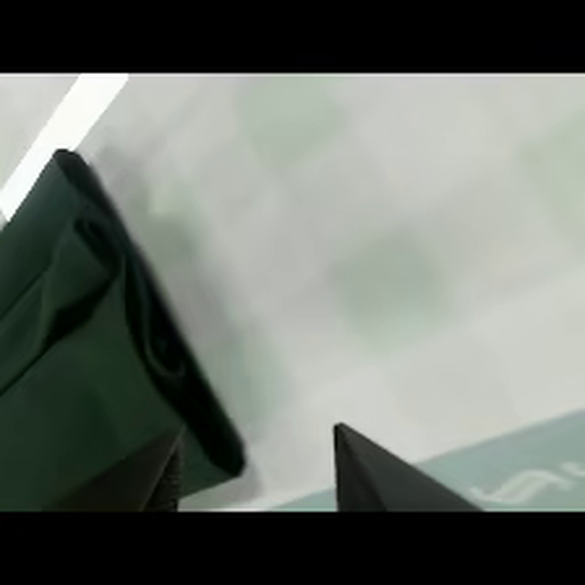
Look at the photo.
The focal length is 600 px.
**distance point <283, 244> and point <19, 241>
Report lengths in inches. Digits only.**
7.4

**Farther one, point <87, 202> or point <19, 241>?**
point <19, 241>

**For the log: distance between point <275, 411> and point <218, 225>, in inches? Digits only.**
3.5

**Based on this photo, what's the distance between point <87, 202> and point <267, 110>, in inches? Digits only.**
4.7

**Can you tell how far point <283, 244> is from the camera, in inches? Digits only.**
10.0

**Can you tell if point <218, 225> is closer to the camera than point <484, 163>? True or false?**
false

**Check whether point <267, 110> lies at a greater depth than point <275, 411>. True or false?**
false

